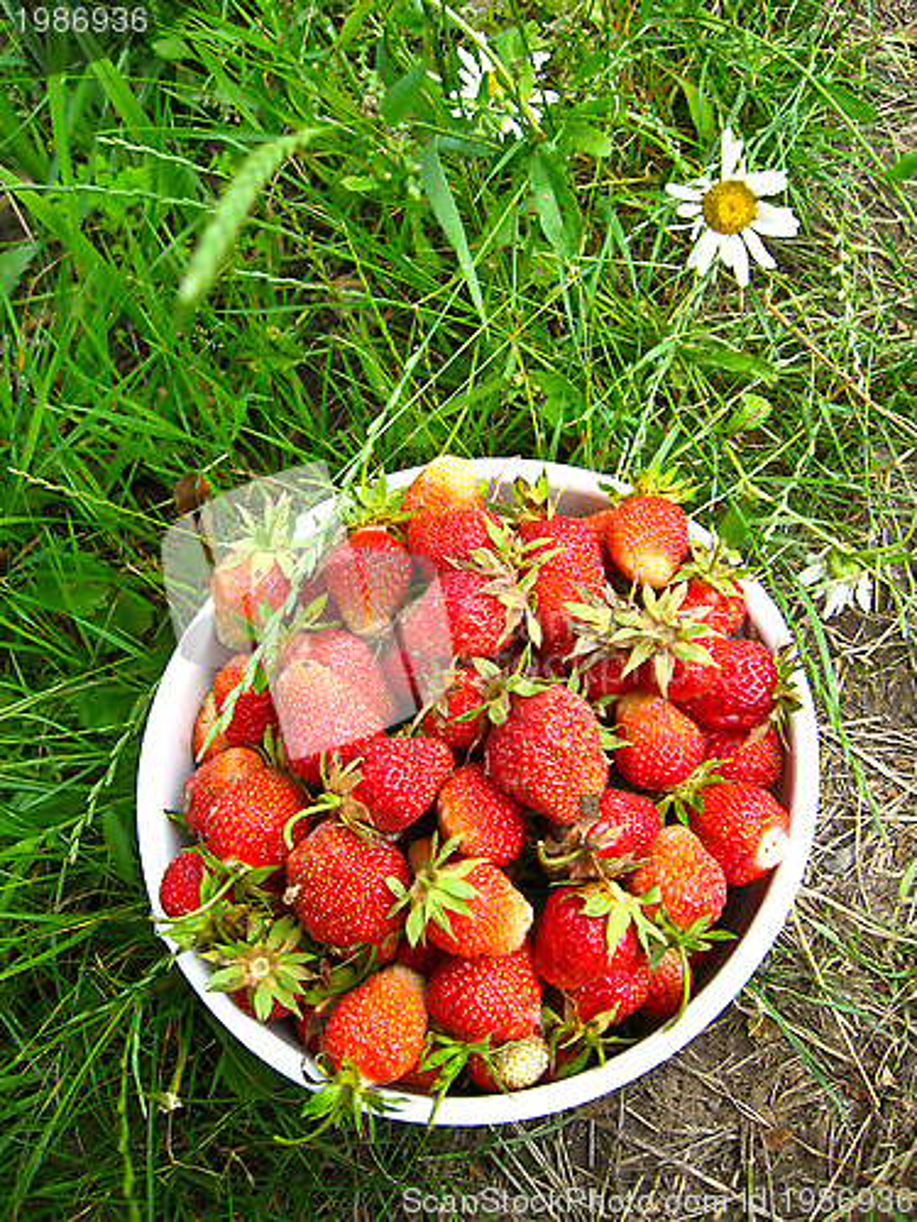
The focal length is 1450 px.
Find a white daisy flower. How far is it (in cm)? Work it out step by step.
Location: (734, 213)
Edge pixels: (729, 128), (742, 287)
Apparent size = sqrt((742 - 729)^2 + (287 - 128)^2) = 160 px
Real size: about 5.2 cm
Distance = focal length * real size / apparent size = 1450 * 5.2 / 160 = 47.1 cm
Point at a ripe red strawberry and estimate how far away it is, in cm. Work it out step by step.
Location: (253, 578)
Edge pixels: (228, 643), (284, 497)
Apparent size = sqrt((284 - 228)^2 + (643 - 497)^2) = 156 px
Real size: about 4.3 cm
Distance = focal length * real size / apparent size = 1450 * 4.3 / 156 = 40.0 cm
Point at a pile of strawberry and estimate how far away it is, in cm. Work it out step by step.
Location: (478, 785)
Edge pixels: (272, 1020), (688, 531)
Apparent size = sqrt((688 - 272)^2 + (1020 - 531)^2) = 642 px
Real size: about 16.5 cm
Distance = focal length * real size / apparent size = 1450 * 16.5 / 642 = 37.3 cm
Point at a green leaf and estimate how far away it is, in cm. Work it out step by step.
Location: (448, 216)
Edge pixels: (424, 147), (485, 326)
Apparent size = sqrt((485 - 424)^2 + (326 - 147)^2) = 189 px
Real size: about 5.1 cm
Distance = focal length * real size / apparent size = 1450 * 5.1 / 189 = 39.1 cm
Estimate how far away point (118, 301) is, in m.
0.49
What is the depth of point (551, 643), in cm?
38.9
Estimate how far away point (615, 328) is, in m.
0.51
